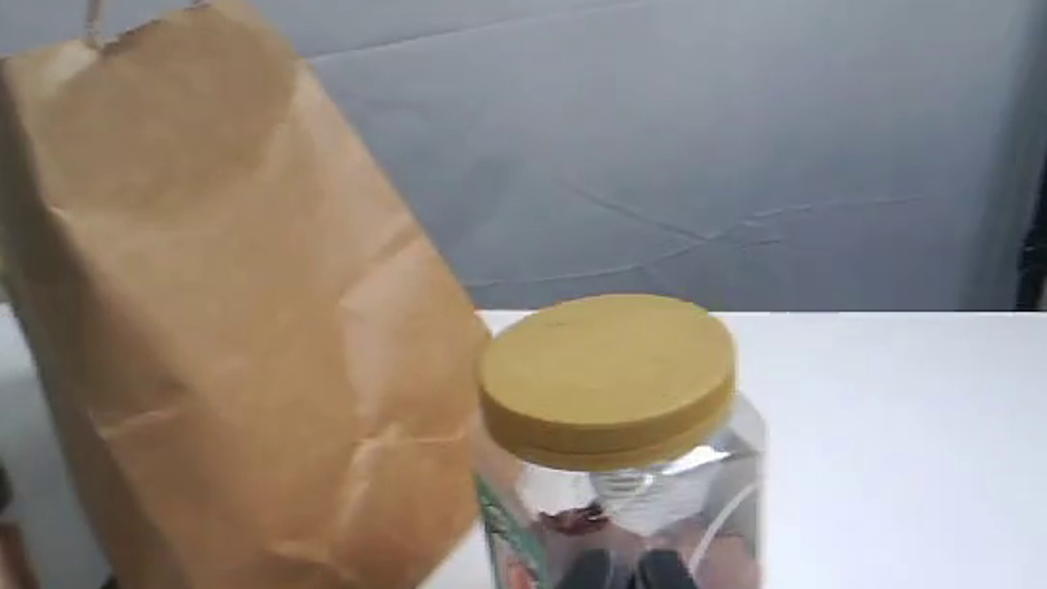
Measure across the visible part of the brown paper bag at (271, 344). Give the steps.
True size ≈ 19.6 cm
Edge pixels: (56, 421), (456, 280)
Apparent size = √((456 − 56)² + (421 − 280)²) = 424 px
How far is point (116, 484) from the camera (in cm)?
35.8
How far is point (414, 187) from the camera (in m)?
0.927
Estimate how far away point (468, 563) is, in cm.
48.1
